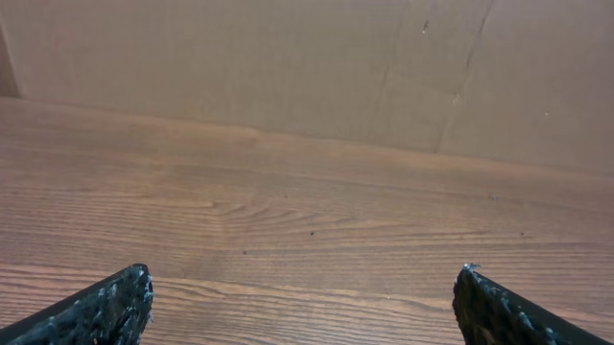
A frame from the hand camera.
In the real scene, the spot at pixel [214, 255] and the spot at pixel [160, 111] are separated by 16 inches, point to point.
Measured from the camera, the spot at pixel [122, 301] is 3 inches away.
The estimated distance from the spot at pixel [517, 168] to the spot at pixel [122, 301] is 29 inches.
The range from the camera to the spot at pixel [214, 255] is 13 inches.
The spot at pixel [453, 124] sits 25 inches from the camera.
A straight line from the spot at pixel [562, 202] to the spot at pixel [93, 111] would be 34 inches long.
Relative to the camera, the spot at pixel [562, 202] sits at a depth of 21 inches.
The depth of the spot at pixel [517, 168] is 25 inches.
